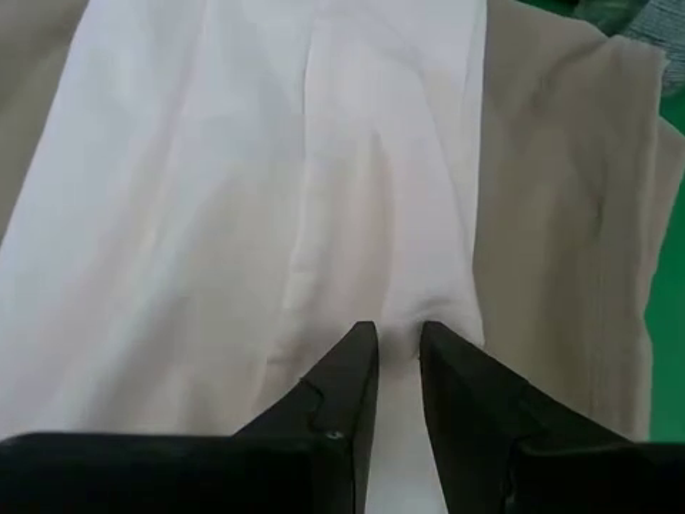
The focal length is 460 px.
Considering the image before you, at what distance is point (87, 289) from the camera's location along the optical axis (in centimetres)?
12.1

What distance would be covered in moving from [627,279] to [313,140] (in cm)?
9.8

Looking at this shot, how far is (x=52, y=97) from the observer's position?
5.55 inches

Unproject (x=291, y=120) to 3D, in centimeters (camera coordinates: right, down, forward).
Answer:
(-1.5, -4.1, 14.1)

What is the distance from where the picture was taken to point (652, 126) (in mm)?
143

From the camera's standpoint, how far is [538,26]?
16.9 cm

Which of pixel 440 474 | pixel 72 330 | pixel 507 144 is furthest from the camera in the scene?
pixel 507 144

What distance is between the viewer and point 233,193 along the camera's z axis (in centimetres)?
13.3

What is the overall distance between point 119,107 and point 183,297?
6.0 cm

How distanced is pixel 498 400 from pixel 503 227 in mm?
83

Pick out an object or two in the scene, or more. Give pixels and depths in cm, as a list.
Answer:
- white garment (250, 214): 13.3 cm

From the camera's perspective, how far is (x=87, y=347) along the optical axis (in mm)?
115

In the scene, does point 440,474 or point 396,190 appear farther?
point 396,190

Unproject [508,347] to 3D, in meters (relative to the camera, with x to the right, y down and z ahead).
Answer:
(0.046, 0.025, 0.128)

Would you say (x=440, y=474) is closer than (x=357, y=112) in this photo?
Yes

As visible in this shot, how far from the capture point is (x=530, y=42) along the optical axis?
0.550 ft

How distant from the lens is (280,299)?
12.8 cm

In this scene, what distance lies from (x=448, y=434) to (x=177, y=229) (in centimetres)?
8.9
